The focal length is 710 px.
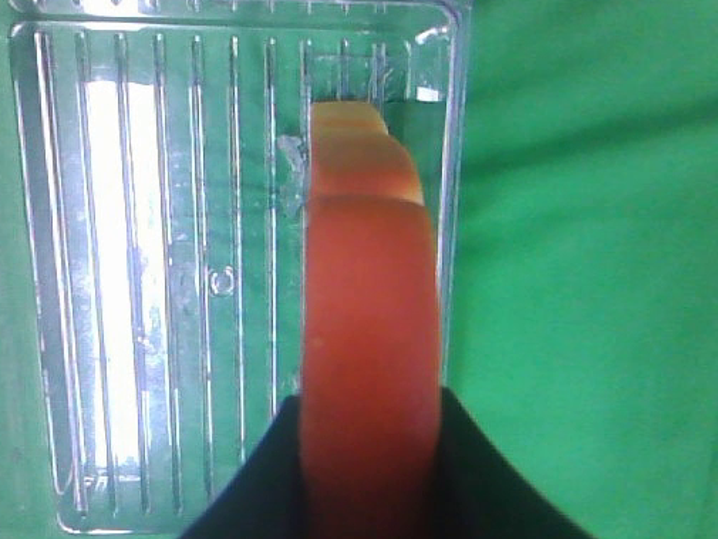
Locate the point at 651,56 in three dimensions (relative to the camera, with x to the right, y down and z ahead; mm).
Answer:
(91, -66, 222)

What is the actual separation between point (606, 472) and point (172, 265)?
0.560ft

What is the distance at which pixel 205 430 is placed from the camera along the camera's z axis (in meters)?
0.25

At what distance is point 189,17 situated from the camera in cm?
20.9

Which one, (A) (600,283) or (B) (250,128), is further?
(A) (600,283)

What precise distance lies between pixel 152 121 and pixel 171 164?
0.54 inches

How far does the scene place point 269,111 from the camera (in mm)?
218

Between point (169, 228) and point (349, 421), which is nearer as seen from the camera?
point (349, 421)

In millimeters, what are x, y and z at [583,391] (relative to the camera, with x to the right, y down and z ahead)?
(79, 43, 252)

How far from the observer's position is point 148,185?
0.22m

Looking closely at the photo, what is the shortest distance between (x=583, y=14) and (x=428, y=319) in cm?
16.4

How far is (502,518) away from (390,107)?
0.16m

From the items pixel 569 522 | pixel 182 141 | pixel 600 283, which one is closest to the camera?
pixel 569 522

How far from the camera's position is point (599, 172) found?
231mm

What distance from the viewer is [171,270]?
0.23 meters

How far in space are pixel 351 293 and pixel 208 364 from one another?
163mm

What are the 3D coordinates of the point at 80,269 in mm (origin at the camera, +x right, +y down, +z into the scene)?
(-89, 0, 228)

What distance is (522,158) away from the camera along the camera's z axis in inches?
8.97

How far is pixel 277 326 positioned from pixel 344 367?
154mm

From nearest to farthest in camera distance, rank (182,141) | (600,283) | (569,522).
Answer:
1. (569,522)
2. (182,141)
3. (600,283)

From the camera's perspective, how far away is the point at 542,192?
231 mm

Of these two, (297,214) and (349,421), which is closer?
(349,421)

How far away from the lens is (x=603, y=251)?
23.8 cm
